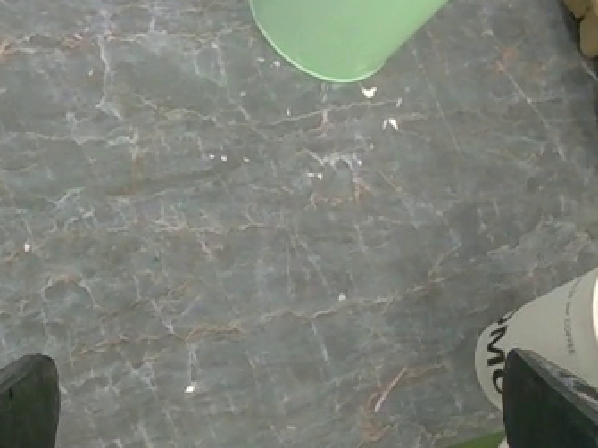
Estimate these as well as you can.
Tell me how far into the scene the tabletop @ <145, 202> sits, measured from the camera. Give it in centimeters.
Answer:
~41.1 cm
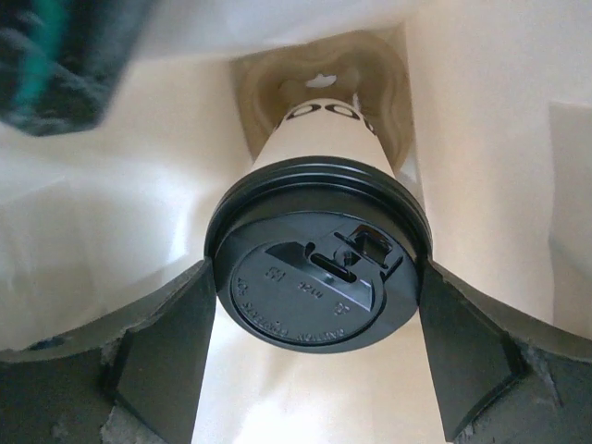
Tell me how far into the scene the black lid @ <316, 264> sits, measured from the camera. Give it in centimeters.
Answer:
~13.6 cm
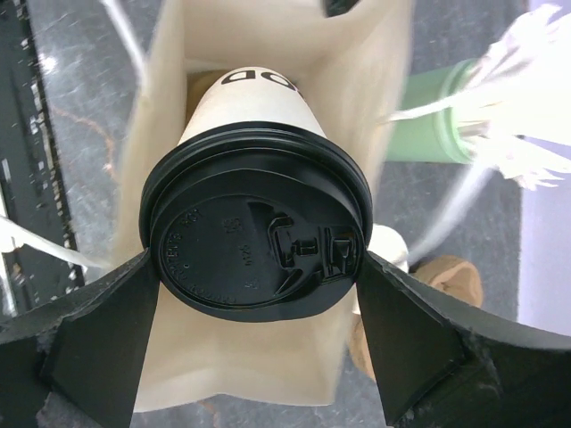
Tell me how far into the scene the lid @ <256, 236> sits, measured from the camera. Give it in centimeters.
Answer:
~13.2 cm
